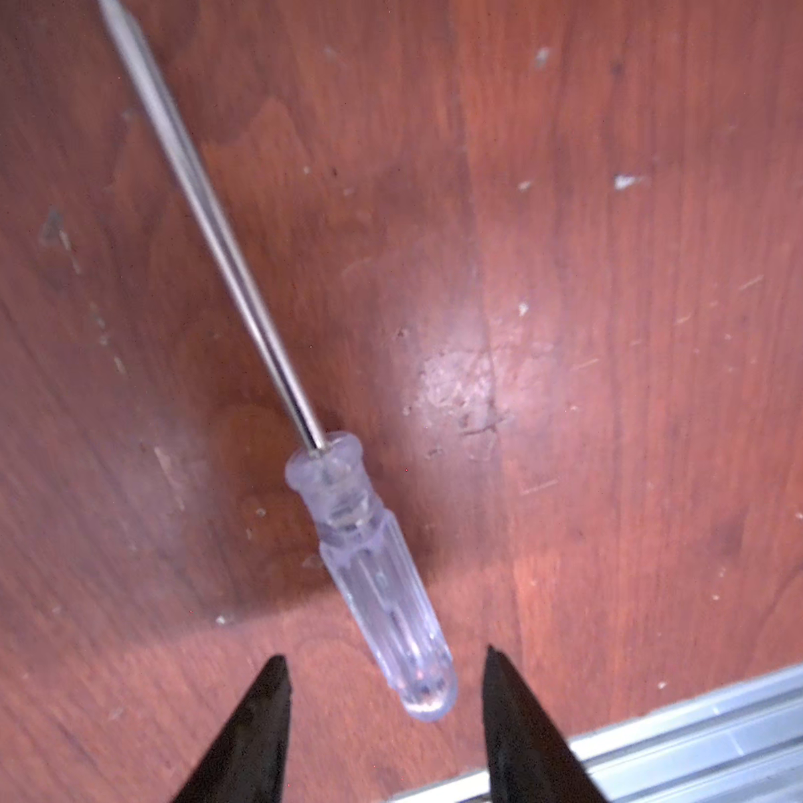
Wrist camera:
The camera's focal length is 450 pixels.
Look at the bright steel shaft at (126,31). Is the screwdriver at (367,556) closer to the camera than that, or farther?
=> Farther.
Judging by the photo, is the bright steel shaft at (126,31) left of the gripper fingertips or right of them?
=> Left.
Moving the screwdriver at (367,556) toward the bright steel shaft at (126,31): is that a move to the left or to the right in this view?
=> Left.
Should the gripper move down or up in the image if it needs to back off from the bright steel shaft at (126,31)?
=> Down.
